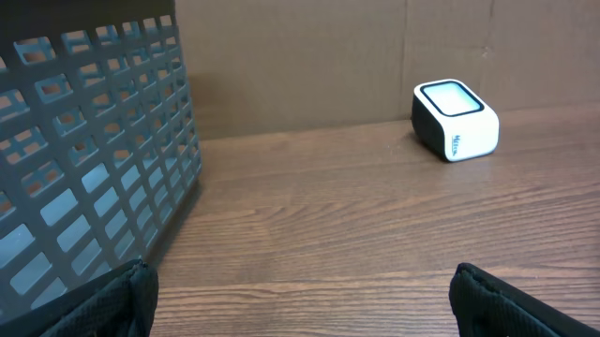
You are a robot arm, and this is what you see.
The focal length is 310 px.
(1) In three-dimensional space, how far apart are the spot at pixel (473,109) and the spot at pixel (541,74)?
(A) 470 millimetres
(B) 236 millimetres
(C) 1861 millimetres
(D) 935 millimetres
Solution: B
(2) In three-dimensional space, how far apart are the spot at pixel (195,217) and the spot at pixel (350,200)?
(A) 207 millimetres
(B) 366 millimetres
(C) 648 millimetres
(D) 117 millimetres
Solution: A
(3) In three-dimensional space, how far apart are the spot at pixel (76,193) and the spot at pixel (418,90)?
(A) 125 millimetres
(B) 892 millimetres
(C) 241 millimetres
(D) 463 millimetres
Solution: D
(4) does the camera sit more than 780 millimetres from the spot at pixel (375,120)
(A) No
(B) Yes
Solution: A
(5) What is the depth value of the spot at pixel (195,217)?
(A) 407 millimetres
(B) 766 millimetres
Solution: A
